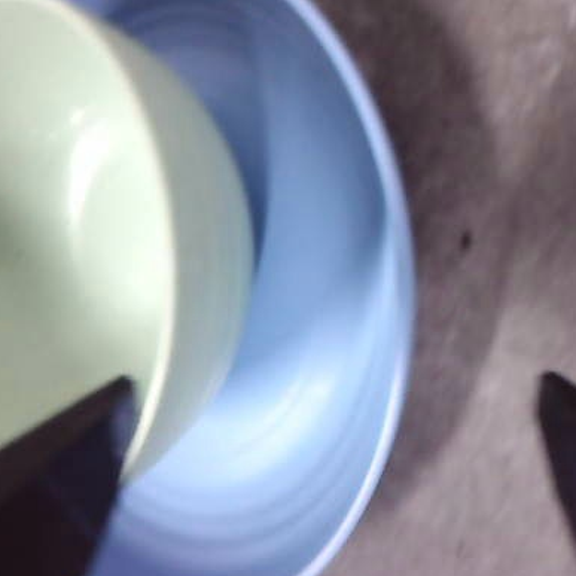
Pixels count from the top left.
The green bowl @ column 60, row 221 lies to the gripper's left.
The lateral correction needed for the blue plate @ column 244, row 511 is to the left.
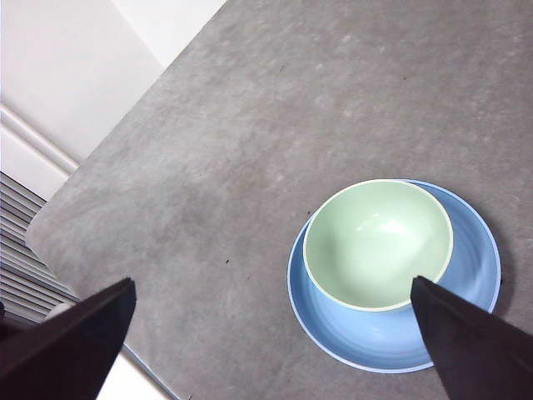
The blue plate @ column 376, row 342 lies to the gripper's right.
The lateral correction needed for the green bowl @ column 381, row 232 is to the right.
